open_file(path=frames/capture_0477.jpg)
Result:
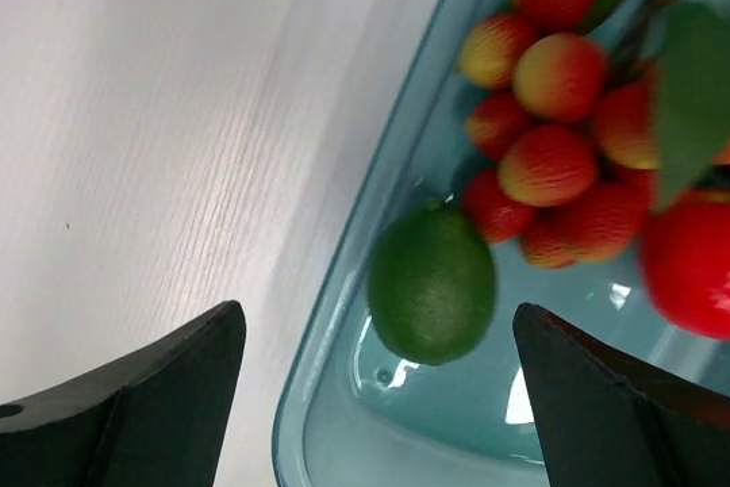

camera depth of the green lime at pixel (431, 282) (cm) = 24.8
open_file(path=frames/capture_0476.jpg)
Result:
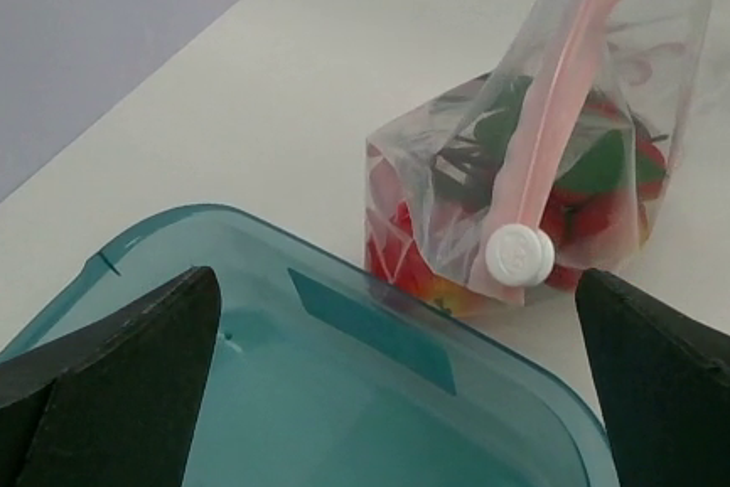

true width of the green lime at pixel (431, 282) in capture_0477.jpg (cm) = 6.3
